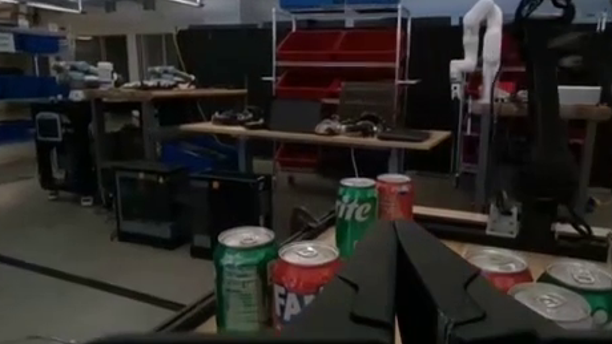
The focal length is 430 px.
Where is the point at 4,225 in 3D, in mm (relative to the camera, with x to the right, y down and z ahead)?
(-2340, 414, 3582)

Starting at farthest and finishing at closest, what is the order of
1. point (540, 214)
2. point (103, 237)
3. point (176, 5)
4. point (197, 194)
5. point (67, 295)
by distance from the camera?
point (176, 5) → point (103, 237) → point (197, 194) → point (67, 295) → point (540, 214)

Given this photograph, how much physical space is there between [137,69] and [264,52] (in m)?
1.820

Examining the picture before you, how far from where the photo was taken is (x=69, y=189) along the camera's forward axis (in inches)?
159.52

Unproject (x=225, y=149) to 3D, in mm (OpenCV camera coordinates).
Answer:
(-657, -189, 3656)

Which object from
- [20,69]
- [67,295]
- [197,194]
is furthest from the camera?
[20,69]

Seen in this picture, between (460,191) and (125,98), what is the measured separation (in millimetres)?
2796

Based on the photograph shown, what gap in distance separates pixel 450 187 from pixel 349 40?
152.5 cm

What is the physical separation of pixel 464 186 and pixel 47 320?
295.9cm

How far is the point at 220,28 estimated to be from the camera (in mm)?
4738

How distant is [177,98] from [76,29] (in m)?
2.560

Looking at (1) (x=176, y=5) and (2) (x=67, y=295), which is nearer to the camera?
(2) (x=67, y=295)

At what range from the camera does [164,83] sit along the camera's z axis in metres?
4.014

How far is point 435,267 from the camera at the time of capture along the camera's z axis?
75 millimetres

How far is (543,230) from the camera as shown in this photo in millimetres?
672

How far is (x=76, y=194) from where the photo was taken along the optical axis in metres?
4.213

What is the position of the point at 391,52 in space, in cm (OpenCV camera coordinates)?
(72.2, -100.4, 354.9)

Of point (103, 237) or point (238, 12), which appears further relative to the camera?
point (238, 12)

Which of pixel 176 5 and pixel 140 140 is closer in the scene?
pixel 140 140

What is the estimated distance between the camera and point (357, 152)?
10.341ft

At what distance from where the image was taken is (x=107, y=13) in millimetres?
5465

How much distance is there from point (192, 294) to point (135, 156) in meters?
1.826

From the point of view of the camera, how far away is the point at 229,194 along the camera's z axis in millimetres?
2851
